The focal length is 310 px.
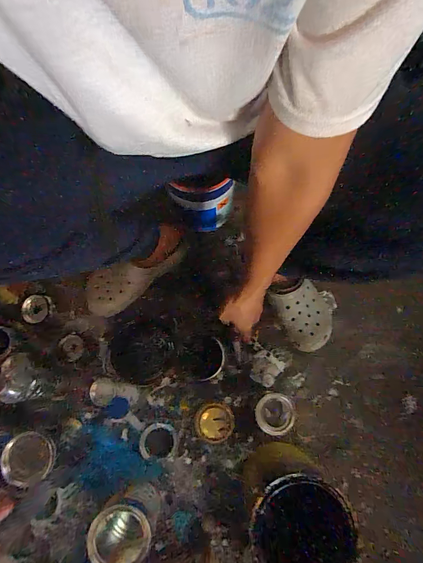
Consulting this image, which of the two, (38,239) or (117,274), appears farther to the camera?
(117,274)

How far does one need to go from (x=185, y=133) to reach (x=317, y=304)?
1.601 feet

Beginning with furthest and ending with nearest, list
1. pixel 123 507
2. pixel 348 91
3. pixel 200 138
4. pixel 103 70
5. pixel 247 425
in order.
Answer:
pixel 247 425
pixel 123 507
pixel 200 138
pixel 103 70
pixel 348 91

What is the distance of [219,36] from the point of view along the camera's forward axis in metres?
0.223

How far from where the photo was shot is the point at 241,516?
61.1cm

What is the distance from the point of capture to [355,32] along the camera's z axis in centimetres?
19.3

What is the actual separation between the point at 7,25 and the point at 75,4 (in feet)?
0.165

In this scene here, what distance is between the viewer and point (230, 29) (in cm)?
21.7

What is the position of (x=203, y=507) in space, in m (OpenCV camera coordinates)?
(-0.018, 0.473, 0.624)

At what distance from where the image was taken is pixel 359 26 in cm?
19.0

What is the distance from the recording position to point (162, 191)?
0.699 metres

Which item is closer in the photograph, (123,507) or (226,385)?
(123,507)

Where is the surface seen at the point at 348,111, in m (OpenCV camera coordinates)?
(0.108, -0.134, 0.245)

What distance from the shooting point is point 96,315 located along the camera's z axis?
71.0 cm

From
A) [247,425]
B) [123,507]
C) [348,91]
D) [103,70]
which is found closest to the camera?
[348,91]

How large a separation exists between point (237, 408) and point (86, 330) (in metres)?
0.386

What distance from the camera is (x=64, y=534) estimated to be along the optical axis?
578mm

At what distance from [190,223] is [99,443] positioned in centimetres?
52.1

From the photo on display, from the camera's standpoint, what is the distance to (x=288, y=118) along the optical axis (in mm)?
256

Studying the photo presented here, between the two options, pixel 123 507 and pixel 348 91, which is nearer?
pixel 348 91

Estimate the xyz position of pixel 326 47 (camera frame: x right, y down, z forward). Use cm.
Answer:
(7.6, -15.3, 20.5)

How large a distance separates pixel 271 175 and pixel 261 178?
0.041 ft

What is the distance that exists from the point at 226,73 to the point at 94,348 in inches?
24.45
